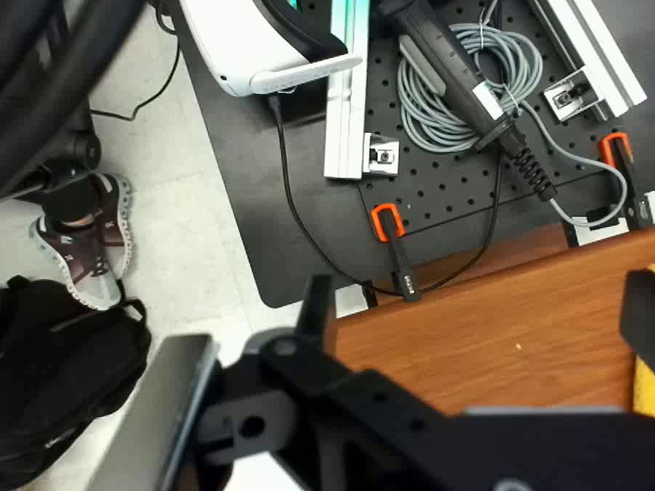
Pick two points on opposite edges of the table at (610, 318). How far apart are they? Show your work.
Physical size ≈ 16.3 cm
Edge pixels: (589, 245), (631, 390)
Size in the image = √((631 - 589)² + (390 - 245)²) = 151 px
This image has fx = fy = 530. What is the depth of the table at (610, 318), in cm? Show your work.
Distance from the camera = focal length · physical size / size in the image = 530 · 16.3 / 151 = 57.2 cm
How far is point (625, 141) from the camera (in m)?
0.574
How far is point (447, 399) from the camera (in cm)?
56.2
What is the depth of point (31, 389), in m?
1.060
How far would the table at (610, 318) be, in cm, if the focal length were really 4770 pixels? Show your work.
Distance from the camera = focal length · physical size / size in the image = 4770 · 16.3 / 151 = 514.9 cm
